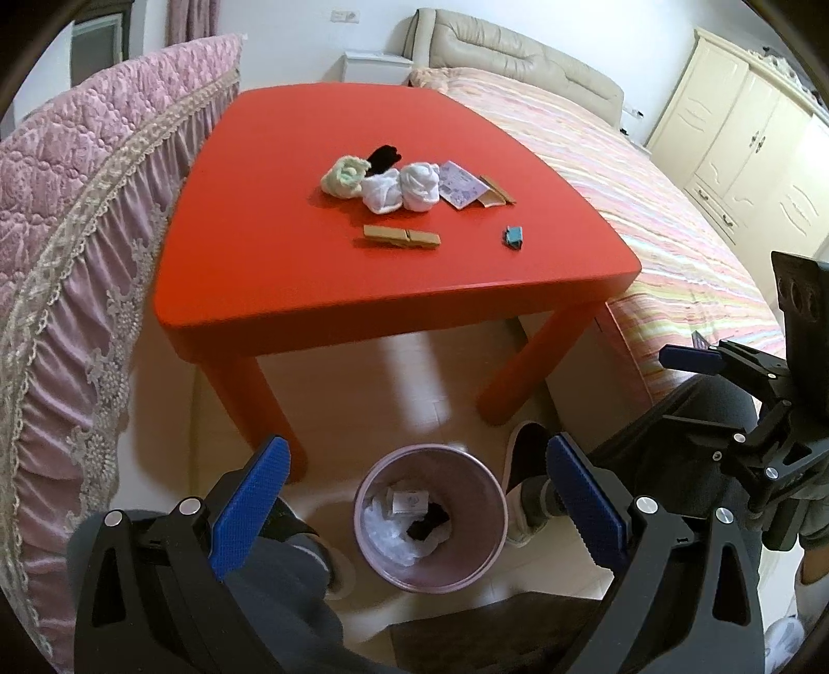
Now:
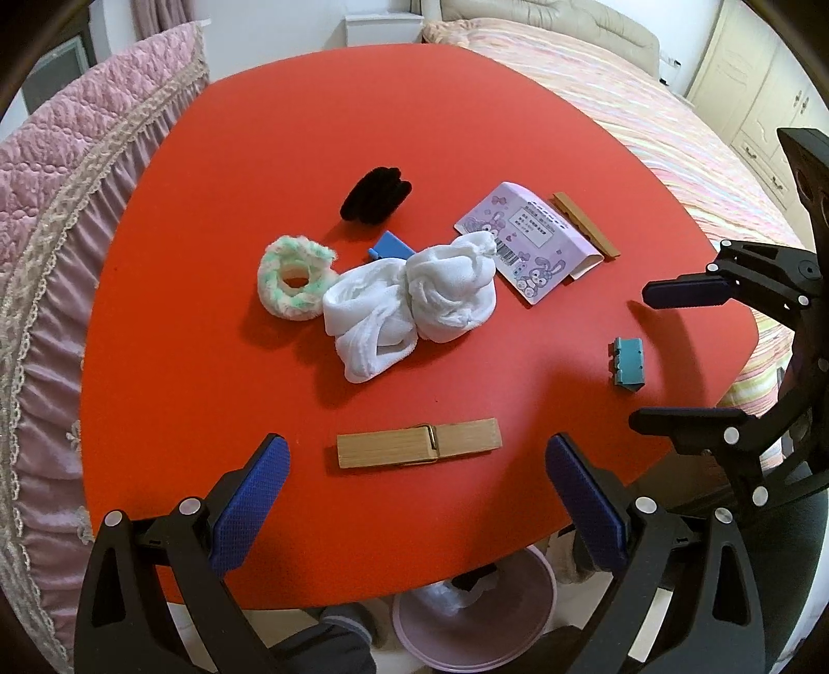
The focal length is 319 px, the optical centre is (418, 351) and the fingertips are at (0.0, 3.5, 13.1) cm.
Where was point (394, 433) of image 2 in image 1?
[390, 228]
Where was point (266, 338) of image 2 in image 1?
[323, 205]
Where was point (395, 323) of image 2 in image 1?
[394, 191]
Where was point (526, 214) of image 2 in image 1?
[458, 174]
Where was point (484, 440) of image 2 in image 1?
[432, 239]
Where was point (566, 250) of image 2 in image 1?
[477, 187]
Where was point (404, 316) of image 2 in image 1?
[398, 189]
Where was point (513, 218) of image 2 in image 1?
[451, 175]
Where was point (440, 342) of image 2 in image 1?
[412, 210]
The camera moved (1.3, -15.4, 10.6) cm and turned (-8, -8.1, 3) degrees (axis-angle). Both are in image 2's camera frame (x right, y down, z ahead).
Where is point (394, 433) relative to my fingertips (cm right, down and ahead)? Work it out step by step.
Match in image 1: (390, 228)
Lens distortion: small
Corrected for the turn = (390, 228) rotated by (8, 8.1, -3) degrees = (427, 175)
Disparity in y = 175 - 433 = -258 px
Pixels from centre = 175 - 351 = -176 px
Depth = (focal length * move down - pixels from centre * move ahead) / disparity = (319 * (-15.4) - (-176) * 10.6) / (-258) = (-4912.6 - (-1865.6)) / (-258) = -3047 / (-258) = 11.8 cm
Right of the camera = (x - centre x) * depth / focal length = (394 - 418) * 11.8 / 319 = -0.9 cm
Down from the camera = (y - centre y) * depth / focal length = (433 - 351) * 11.8 / 319 = 3.0 cm
From the fingertips = (right, down, depth) - fingertips = (-0.9, 3.0, 11.8) - (0.0, 3.5, 13.1) = (-0.9, -0.5, -1.3) cm
Would the fingertips close on that exact spot? yes
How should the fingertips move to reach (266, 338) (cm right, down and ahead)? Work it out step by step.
Match in image 1: (323, 205)
Lens distortion: too large to triangulate
Estimated depth ≈ 13.3 cm
Right of the camera ≈ -6.9 cm
Down from the camera ≈ -0.6 cm
From the fingertips = (right, down, depth) - fingertips = (-6.9, -0.6, 13.3) - (0.0, 3.5, 13.1) = (-6.9, -4.1, 0.2) cm
Would the fingertips close on that exact spot? no
